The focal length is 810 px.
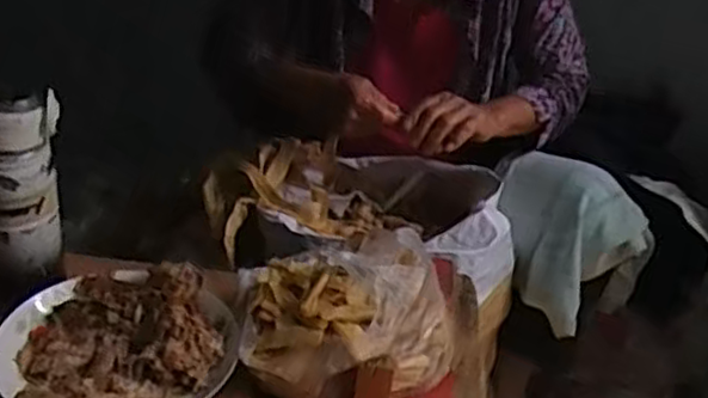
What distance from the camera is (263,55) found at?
3.604ft

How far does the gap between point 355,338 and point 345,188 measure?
0.510 metres

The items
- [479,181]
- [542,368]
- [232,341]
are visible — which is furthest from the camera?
[542,368]

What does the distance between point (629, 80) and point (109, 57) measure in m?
1.118

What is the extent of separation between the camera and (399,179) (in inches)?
47.58

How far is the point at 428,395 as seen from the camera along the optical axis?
0.784 meters

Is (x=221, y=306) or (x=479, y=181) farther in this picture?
(x=479, y=181)

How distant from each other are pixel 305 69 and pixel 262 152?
12.6cm

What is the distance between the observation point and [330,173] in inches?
46.15

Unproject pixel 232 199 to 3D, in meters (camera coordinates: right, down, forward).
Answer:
(-0.166, 0.000, 1.096)

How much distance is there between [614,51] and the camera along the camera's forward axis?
157.6cm

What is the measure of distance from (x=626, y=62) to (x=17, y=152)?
3.961 feet

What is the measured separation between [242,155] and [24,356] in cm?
50.9

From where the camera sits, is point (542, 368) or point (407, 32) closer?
point (407, 32)

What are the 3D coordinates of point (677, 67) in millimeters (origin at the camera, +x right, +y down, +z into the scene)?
(604, -245, 1527)

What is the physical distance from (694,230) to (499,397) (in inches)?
18.04

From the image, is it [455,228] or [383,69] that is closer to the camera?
[455,228]

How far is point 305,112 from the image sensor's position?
1145mm

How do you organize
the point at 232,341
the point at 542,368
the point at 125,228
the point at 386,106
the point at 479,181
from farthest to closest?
1. the point at 125,228
2. the point at 542,368
3. the point at 479,181
4. the point at 386,106
5. the point at 232,341

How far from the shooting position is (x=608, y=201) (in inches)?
43.08

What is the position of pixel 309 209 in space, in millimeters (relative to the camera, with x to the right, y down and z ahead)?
(-58, 14, 1064)

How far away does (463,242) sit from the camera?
40.95 inches

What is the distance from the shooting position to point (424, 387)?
781mm
